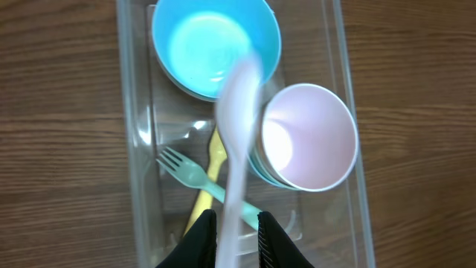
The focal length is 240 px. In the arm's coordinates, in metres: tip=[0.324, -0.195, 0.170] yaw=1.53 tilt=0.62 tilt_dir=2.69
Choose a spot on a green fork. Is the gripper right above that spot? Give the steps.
Green fork: at (182, 170)
Going straight down, the gripper lands at: (193, 182)
Gap right in the picture ≈ -0.012 m
Gap up in the picture ≈ 0.013 m
Picture right, in the arm's axes = (cos(yaw), sin(yaw)) = (cos(1.53), sin(1.53)) = (0.041, 0.999)
Picture up, in the arm's axes = (-sin(yaw), cos(yaw)) = (-0.999, 0.041)
Move = gap right × picture right + gap up × picture up = -0.012 × (0.041, 0.999) + 0.013 × (-0.999, 0.041) = (-0.013, -0.011) m
New position = tip + move = (0.324, -0.195) + (-0.013, -0.011) = (0.311, -0.206) m
Length of the move = √((-0.013)² + (-0.011)²) = 0.017 m
Lined up (within 0.02 m)? 0.017 < 0.02, so yes
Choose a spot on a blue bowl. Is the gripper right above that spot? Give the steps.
Blue bowl: at (201, 51)
Going straight down, the gripper lands at: (193, 182)
Gap right in the picture ≈ 0.002 m
Gap up in the picture ≈ 0.139 m
Picture right, in the arm's axes = (cos(yaw), sin(yaw)) = (cos(1.53), sin(1.53)) = (0.041, 0.999)
Picture up, in the arm's axes = (-sin(yaw), cos(yaw)) = (-0.999, 0.041)
Move = gap right × picture right + gap up × picture up = 0.002 × (0.041, 0.999) + 0.139 × (-0.999, 0.041) = (-0.139, 0.008) m
New position = tip + move = (0.324, -0.195) + (-0.139, 0.008) = (0.185, -0.187) m
Length of the move = √((-0.139)² + 0.008²) = 0.139 m
Lined up (within 0.02 m)? 0.139 ≥ 0.02, so no
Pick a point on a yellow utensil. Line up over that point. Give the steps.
Yellow utensil: at (214, 152)
Going straight down, the gripper lands at: (193, 182)
Gap right in the picture ≈ 0.022 m
Gap up in the picture ≈ 0.033 m
Picture right, in the arm's axes = (cos(yaw), sin(yaw)) = (cos(1.53), sin(1.53)) = (0.041, 0.999)
Picture up, in the arm's axes = (-sin(yaw), cos(yaw)) = (-0.999, 0.041)
Move = gap right × picture right + gap up × picture up = 0.022 × (0.041, 0.999) + 0.033 × (-0.999, 0.041) = (-0.032, 0.023) m
New position = tip + move = (0.324, -0.195) + (-0.032, 0.023) = (0.292, -0.172) m
Length of the move = √((-0.032)² + 0.023²) = 0.039 m
Lined up to begin with (within 0.02 m)? 0.039 ≥ 0.02, so no
